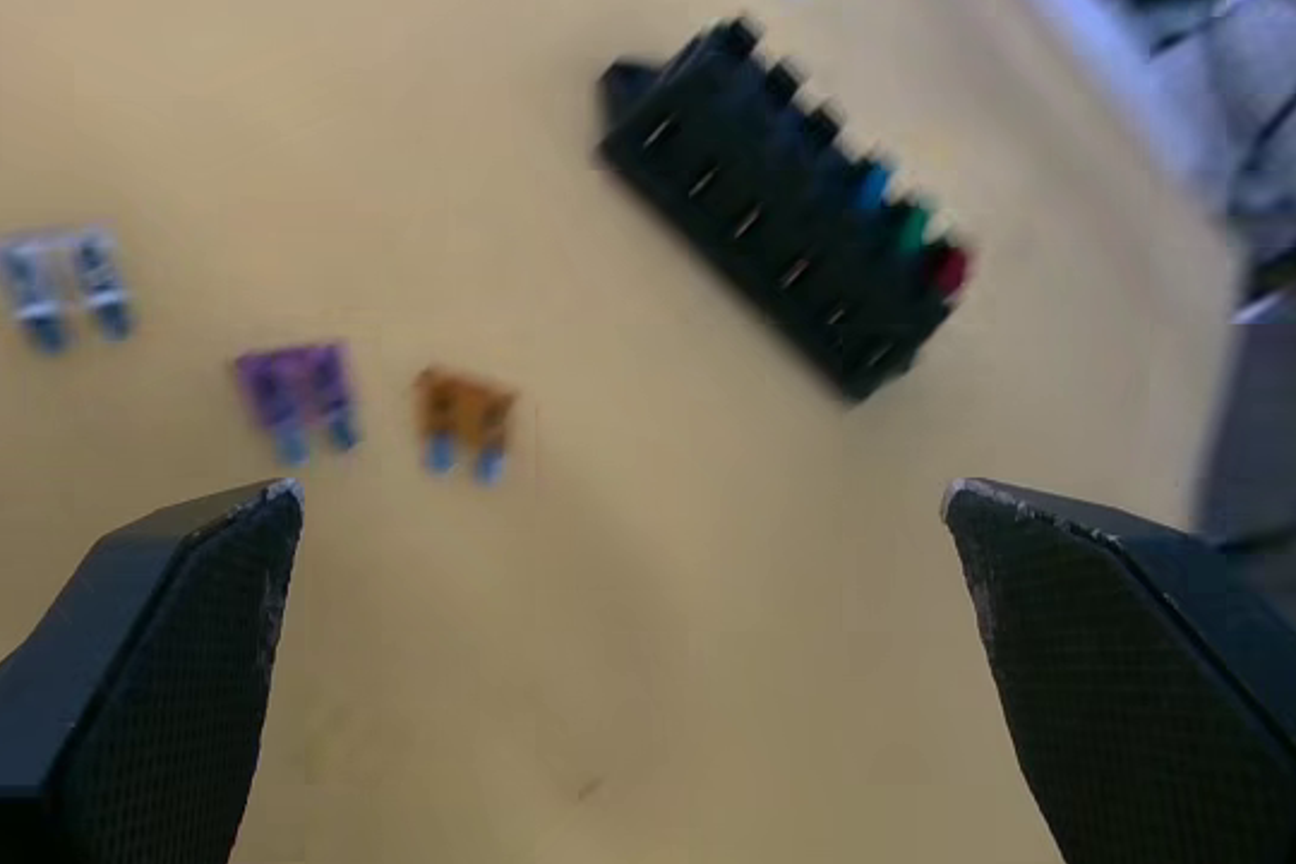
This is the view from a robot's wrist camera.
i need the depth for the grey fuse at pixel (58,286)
about 15cm

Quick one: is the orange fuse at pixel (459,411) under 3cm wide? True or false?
true

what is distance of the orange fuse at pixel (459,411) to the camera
about 18cm

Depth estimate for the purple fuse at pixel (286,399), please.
about 16cm

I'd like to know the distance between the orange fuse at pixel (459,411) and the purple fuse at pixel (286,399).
about 3cm

